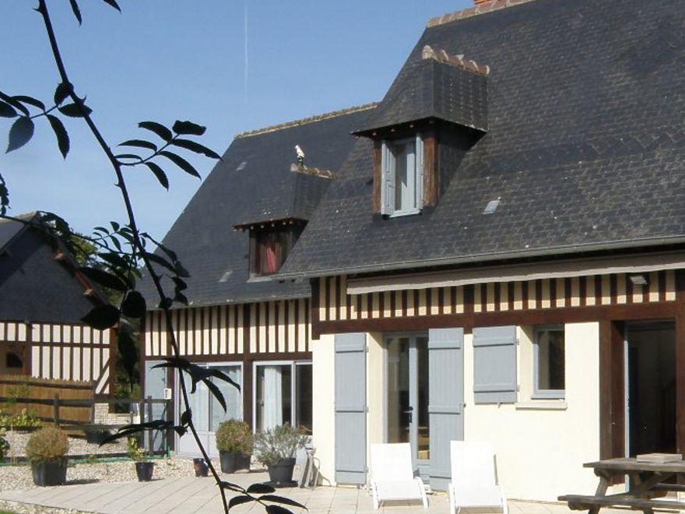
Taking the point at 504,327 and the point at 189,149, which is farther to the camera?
the point at 504,327

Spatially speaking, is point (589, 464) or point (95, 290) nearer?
point (95, 290)

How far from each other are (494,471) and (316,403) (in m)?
3.61

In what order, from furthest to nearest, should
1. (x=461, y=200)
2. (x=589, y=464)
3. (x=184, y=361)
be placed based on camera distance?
(x=461, y=200) → (x=589, y=464) → (x=184, y=361)

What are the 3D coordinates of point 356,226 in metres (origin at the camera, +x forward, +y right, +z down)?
(15.67, 0.20, -0.41)

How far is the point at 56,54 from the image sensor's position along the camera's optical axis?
7.68ft

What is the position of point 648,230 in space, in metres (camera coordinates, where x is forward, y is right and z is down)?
(11.95, 3.18, -0.28)

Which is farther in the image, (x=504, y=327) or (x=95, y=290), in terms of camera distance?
(x=504, y=327)

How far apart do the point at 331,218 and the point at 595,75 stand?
4.07 m

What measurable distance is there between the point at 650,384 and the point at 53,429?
7.94 meters

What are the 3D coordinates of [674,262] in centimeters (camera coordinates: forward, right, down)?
(1170, 340, 5)

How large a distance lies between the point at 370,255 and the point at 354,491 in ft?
9.79

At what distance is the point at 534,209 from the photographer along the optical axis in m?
13.5

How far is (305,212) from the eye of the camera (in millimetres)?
19551

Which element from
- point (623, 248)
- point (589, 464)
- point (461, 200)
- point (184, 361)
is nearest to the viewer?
point (184, 361)

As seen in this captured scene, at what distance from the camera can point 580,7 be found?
53.0 feet

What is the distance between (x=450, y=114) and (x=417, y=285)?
240 cm

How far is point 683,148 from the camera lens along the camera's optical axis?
12.7 meters

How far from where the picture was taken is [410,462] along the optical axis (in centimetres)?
1269

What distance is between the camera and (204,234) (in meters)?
22.6

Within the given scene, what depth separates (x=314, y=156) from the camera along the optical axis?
2203 centimetres

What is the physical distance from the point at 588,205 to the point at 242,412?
9.39m

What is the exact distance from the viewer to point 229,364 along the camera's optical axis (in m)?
20.4
